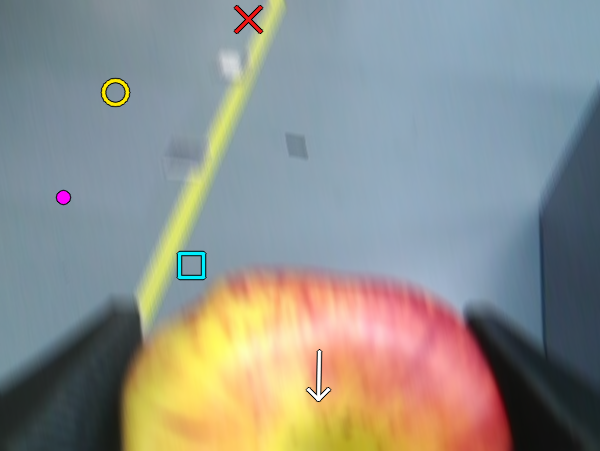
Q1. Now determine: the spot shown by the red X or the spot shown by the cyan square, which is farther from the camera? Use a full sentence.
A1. Looking at the spot shown by the red X and the spot shown by the cyan square, the one further back is the spot shown by the red X.

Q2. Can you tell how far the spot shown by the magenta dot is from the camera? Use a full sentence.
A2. From where the picture was taken, the spot shown by the magenta dot is about 1.68 m away.

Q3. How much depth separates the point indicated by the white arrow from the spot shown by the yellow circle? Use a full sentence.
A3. The depth gap between the point indicated by the white arrow and the farther spot shown by the yellow circle is 1.85 m.

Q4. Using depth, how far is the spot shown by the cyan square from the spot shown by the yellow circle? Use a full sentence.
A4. The direct distance between the spot shown by the cyan square and the spot shown by the yellow circle works out to 0.77 m.

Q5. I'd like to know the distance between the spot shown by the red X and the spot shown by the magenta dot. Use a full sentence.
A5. As the crow flies, the spot shown by the red X to the spot shown by the magenta dot is 0.99 m.

